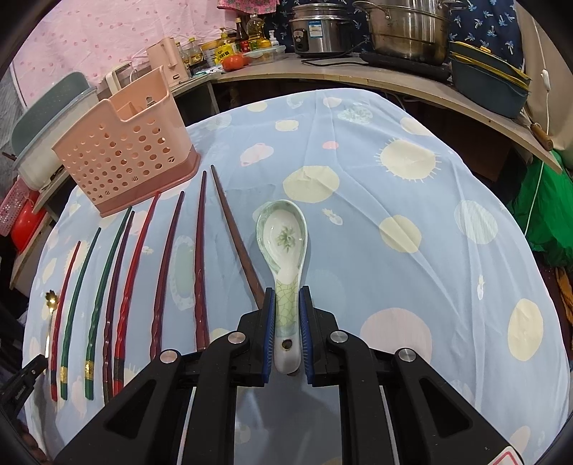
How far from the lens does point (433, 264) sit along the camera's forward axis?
0.430 feet

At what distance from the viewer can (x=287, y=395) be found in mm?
102

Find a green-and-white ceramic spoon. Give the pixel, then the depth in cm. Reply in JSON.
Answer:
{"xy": [284, 235], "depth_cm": 16.2}

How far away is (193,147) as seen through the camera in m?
0.26

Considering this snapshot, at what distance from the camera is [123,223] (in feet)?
0.73

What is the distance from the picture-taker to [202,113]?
787mm

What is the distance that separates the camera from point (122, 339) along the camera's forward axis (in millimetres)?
132

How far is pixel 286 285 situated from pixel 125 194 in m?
0.26

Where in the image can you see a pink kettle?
(168,60)

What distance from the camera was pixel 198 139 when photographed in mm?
310

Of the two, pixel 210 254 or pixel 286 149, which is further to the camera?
pixel 286 149

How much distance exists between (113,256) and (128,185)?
9.6 cm

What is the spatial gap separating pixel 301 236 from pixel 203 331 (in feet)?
0.31

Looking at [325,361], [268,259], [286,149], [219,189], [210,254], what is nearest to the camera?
[325,361]

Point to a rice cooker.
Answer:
(318, 32)

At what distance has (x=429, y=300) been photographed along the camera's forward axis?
0.12m

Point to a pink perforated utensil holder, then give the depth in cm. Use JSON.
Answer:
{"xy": [125, 150], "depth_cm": 19.3}

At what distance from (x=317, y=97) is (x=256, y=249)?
299 mm

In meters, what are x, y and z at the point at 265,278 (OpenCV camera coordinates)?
(-0.015, 0.026, 0.150)

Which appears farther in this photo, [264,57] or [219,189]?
[264,57]

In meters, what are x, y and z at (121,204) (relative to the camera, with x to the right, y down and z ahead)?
(-0.236, -0.051, 0.246)
